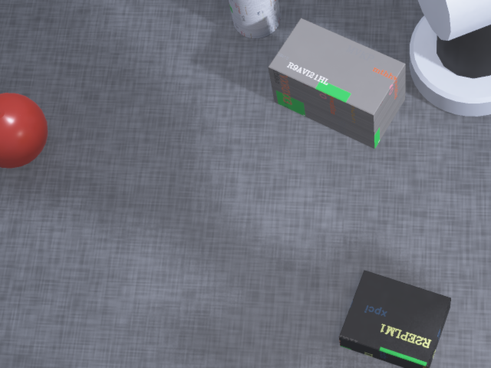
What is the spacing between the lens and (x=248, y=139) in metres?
1.279

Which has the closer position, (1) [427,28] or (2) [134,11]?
(1) [427,28]

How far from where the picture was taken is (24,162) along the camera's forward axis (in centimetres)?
126.5

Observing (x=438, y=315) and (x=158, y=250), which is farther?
(x=158, y=250)

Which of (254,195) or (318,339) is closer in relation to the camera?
(318,339)

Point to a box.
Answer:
(337,82)

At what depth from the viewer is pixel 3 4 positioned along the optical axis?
4.576 ft

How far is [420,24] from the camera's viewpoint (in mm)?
1278

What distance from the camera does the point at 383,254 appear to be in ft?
3.951

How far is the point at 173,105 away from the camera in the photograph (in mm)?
1308

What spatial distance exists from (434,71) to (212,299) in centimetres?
33.0

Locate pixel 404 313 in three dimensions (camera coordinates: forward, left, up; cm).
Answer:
(114.3, -15.1, -12.3)

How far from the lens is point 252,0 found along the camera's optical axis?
126.4 centimetres

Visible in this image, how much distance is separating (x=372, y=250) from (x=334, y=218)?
5.3 cm

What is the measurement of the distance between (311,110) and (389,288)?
0.218 meters

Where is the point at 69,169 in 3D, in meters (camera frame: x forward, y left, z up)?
(1.288, 0.188, 0.016)

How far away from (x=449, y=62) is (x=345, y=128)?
0.126 m

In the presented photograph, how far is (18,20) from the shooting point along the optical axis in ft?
4.535
